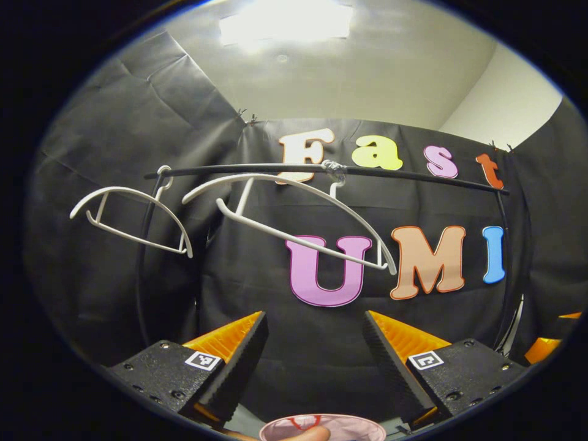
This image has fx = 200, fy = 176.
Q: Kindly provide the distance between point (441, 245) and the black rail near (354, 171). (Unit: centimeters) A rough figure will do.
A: 53
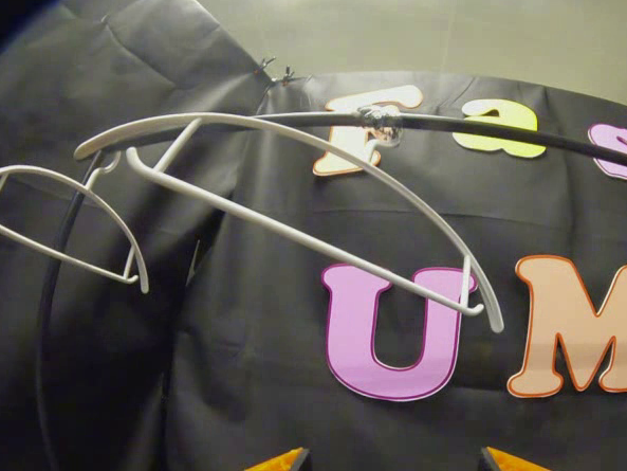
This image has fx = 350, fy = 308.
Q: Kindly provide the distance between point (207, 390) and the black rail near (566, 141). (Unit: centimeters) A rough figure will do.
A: 77
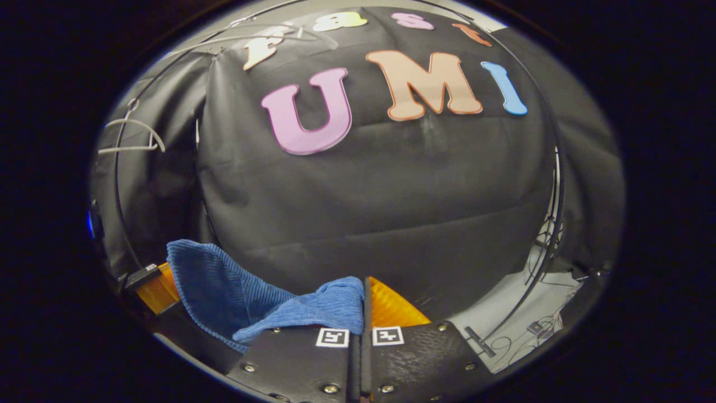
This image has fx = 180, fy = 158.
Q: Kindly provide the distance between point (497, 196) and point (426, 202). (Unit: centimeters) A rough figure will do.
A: 27
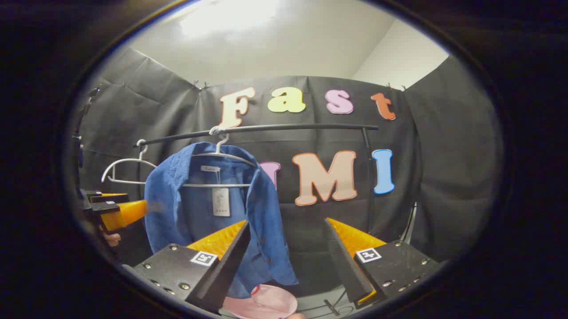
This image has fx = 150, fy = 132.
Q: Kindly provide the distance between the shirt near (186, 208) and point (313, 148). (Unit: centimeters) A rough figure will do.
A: 66
